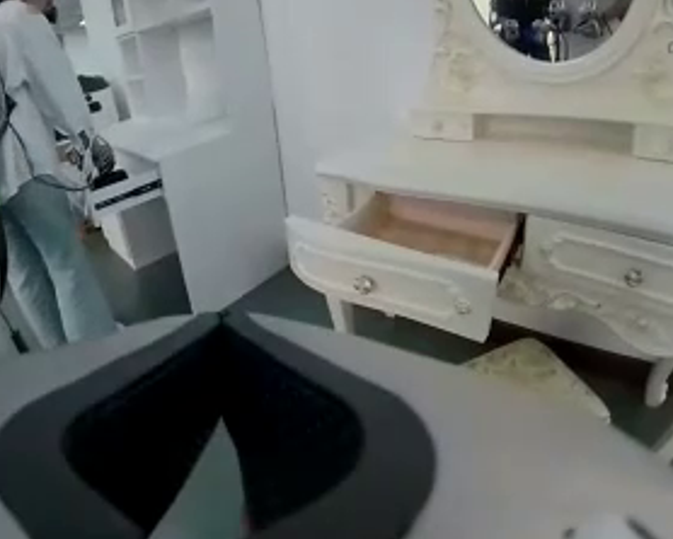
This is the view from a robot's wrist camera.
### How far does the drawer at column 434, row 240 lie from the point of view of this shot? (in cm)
81.6 centimeters.

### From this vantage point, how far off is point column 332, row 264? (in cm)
67.9 centimeters.

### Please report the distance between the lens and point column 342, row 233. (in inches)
26.7 inches.

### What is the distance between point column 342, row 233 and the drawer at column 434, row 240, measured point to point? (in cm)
24.1 centimeters.

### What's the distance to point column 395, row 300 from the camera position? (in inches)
25.5 inches.

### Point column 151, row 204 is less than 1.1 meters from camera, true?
Nope.

